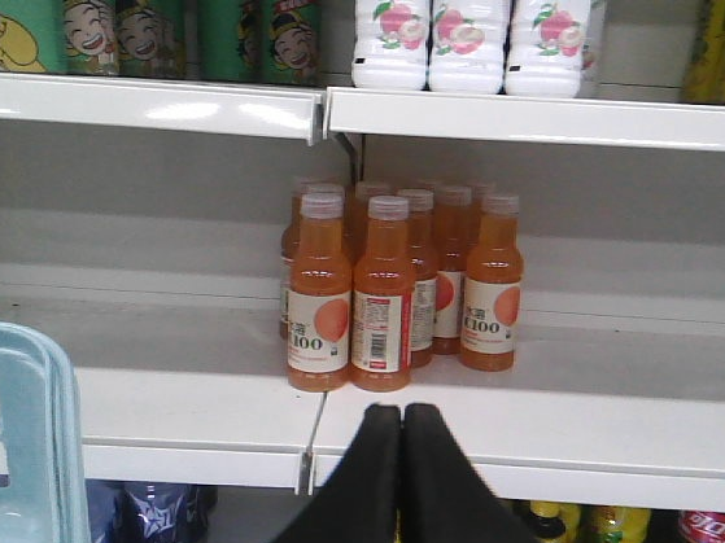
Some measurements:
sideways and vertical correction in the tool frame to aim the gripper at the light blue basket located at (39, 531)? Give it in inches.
left by 7.3 in; down by 6.6 in

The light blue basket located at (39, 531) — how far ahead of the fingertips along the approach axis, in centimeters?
~17.0 cm

